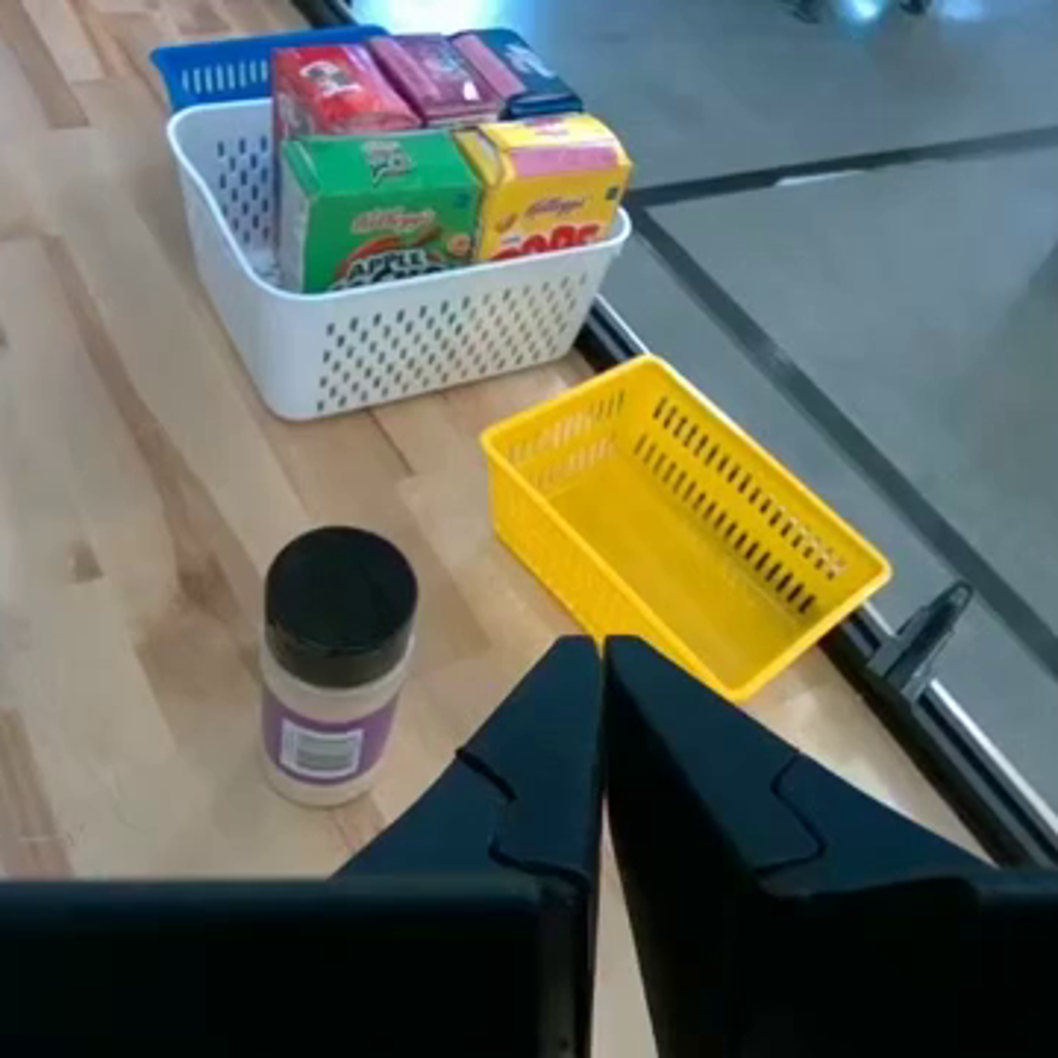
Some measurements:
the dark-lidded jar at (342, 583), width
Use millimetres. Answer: 42 millimetres wide.
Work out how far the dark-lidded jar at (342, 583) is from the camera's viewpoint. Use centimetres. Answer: 28.1 centimetres, roughly.
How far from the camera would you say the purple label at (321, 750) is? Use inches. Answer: 12.5 inches or so.
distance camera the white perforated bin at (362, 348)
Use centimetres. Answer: Maybe 42.5 centimetres.
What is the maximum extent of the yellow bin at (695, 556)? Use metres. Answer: 0.161 metres end to end.
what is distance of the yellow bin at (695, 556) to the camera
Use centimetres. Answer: About 45.5 centimetres.
